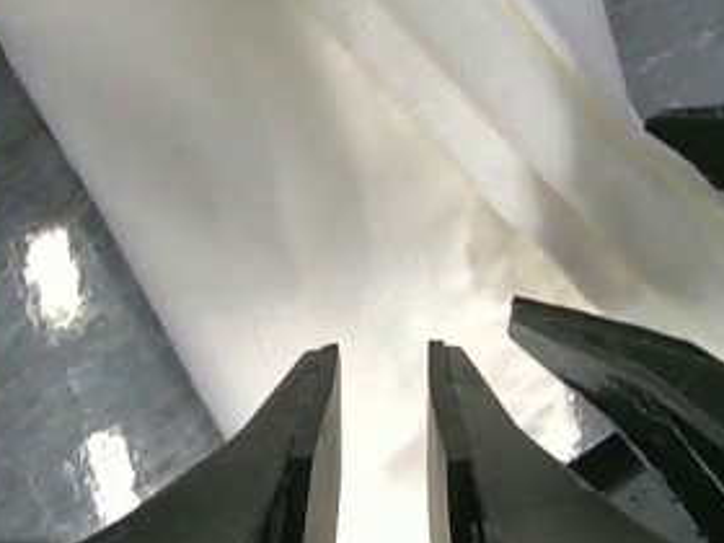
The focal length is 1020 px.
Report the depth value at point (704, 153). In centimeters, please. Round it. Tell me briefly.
Point (704, 153) has a depth from the camera of 20 cm.
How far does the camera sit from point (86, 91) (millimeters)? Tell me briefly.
Point (86, 91) appears at a camera distance of 153 mm.
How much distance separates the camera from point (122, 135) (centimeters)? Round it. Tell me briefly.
Looking through the camera, point (122, 135) is about 16 cm away.
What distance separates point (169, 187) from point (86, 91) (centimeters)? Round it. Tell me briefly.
Measured in 3D, the distance from point (169, 187) to point (86, 91) is 2 cm.
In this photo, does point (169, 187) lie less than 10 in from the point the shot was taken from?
yes
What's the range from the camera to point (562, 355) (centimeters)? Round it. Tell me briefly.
The distance between the lens and point (562, 355) is 18 cm.
